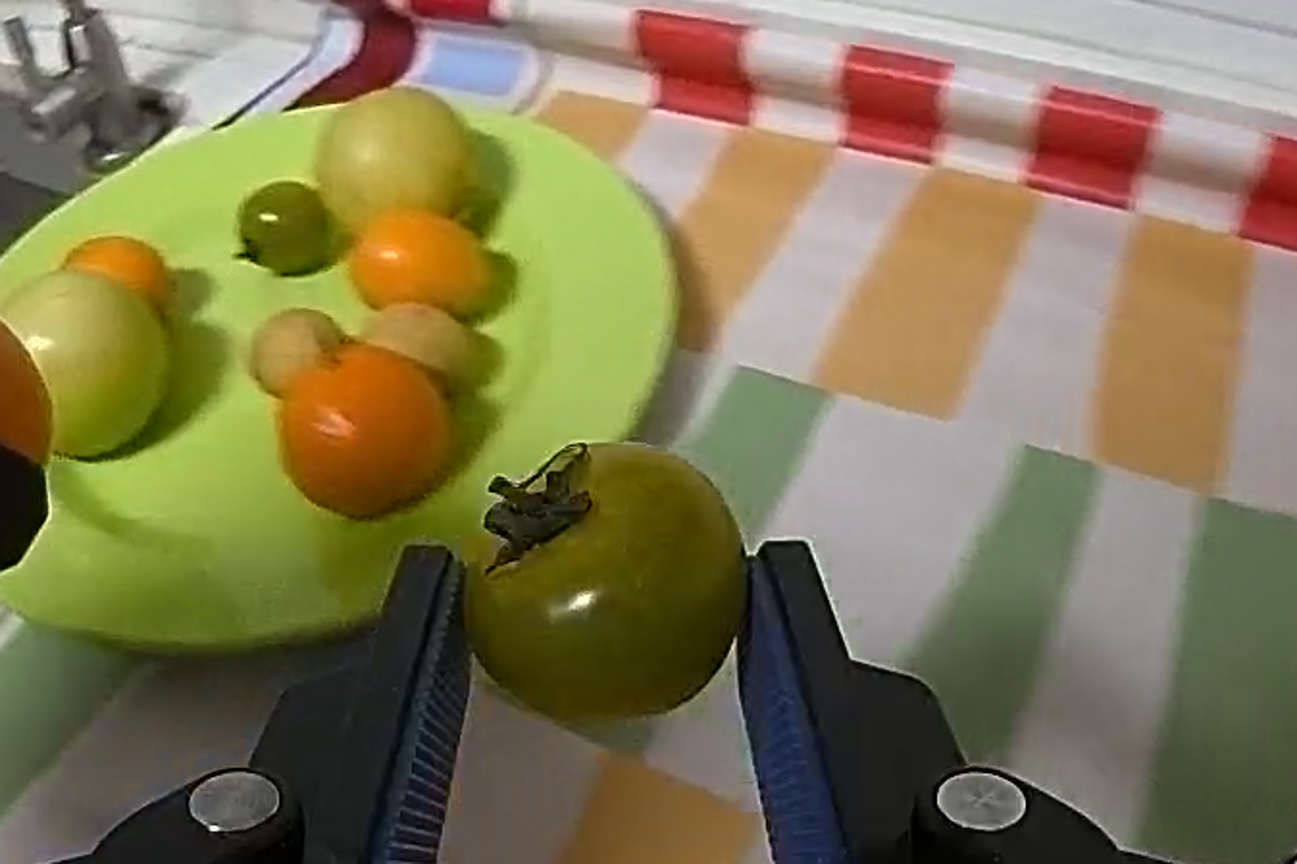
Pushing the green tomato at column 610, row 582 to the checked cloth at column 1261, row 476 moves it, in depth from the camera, farther
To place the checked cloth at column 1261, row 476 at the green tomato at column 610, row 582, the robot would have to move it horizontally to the left in the image.
